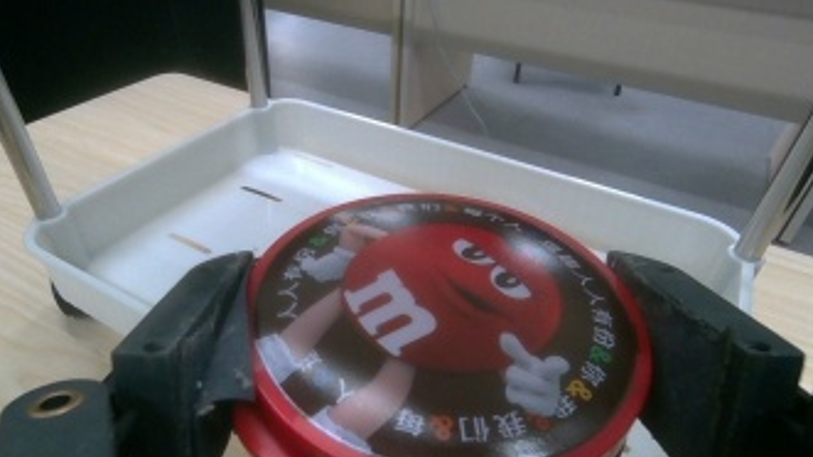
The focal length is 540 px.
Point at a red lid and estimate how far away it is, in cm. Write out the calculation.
Location: (450, 337)
Opposite edges: (259, 346), (647, 346)
Size in the image = 647 − 259 = 388 px
Physical size ≈ 5.8 cm
Depth = focal length × physical size ÷ size in the image = 540 × 5.8 ÷ 388 = 8.1 cm
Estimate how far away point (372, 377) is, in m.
0.07
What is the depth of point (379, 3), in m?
1.79
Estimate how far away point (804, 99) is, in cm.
137.7
